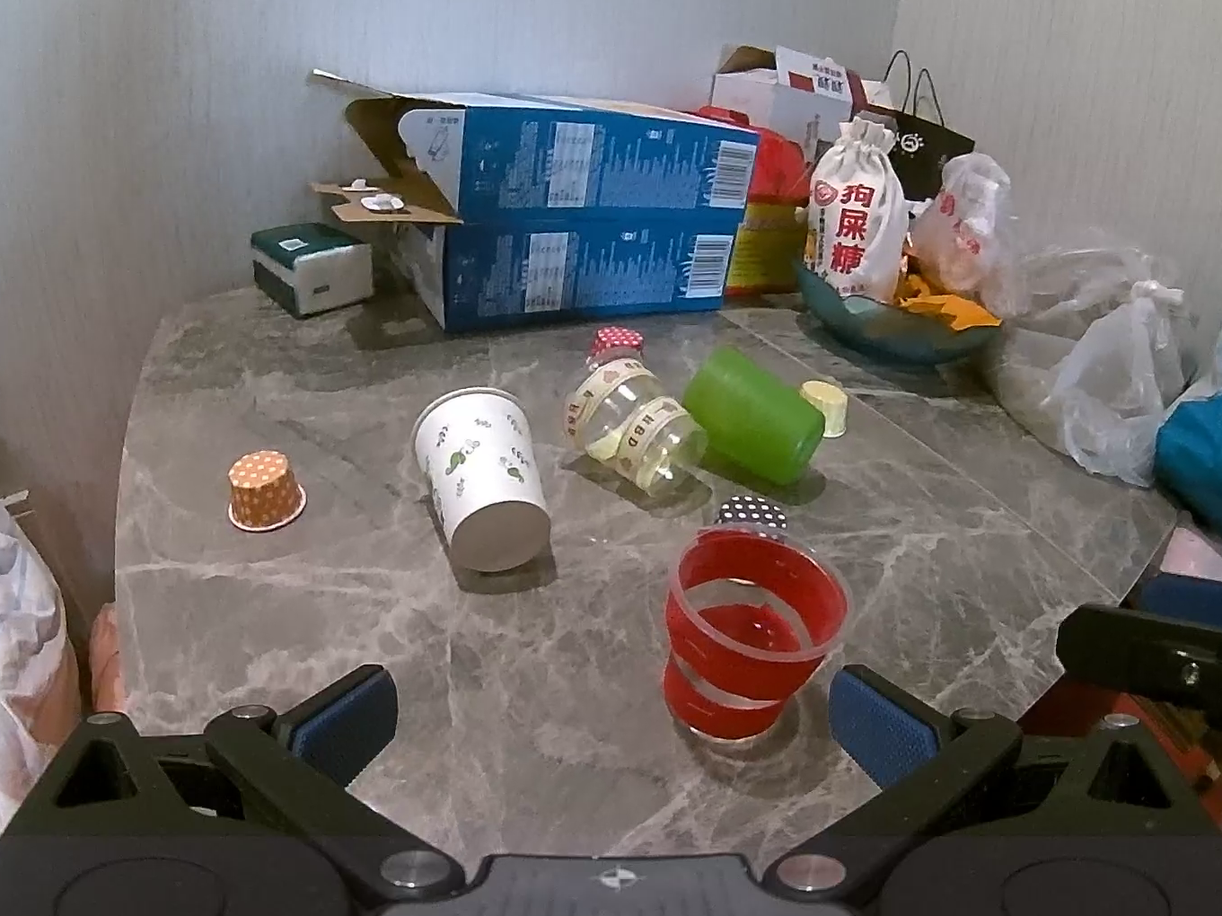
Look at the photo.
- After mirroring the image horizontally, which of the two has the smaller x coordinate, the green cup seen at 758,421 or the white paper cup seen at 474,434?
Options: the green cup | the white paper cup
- the green cup
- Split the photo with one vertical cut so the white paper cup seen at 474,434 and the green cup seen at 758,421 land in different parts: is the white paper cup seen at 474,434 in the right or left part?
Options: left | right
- left
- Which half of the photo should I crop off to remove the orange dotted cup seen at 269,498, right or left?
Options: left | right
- left
